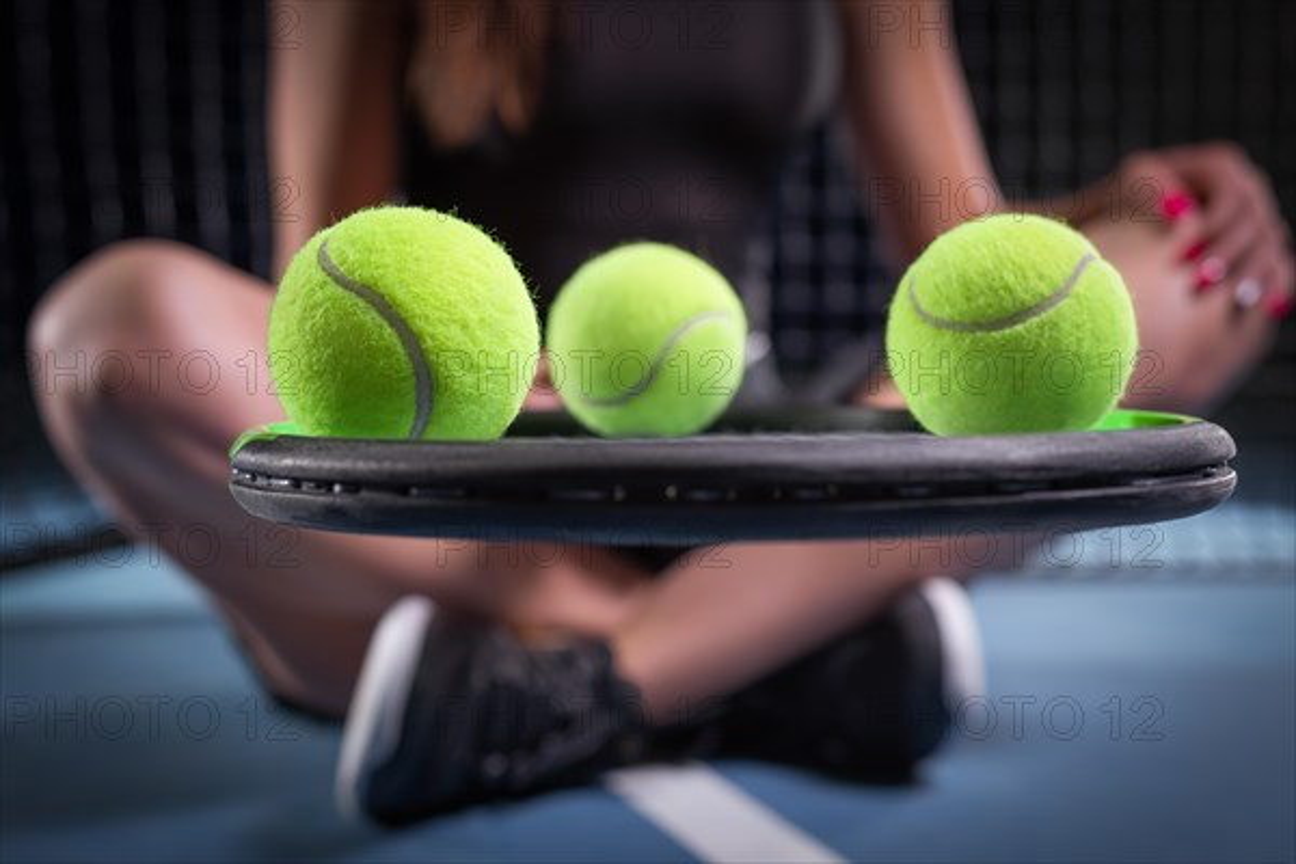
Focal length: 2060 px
Prompt: How far is the tennis ball at (402, 329) away from the black sneaker at (478, 718)? Reply in plain English.
Response: The distance from the tennis ball at (402, 329) to the black sneaker at (478, 718) is 30.3 centimeters.

Prompt: Quick one: the black sneaker at (478, 718) or the tennis ball at (402, 329), which is farther out from the camera? Reply in plain English.
Response: Of the tennis ball at (402, 329) and the black sneaker at (478, 718), the one with the larger depth is the black sneaker.

Prompt: Any idea how far the racket head at (739, 476) is from the shoe sole at (379, 703)? Reply in plain English.
Response: In the real scene, the racket head at (739, 476) and the shoe sole at (379, 703) are separated by 34.7 centimeters, point to point.

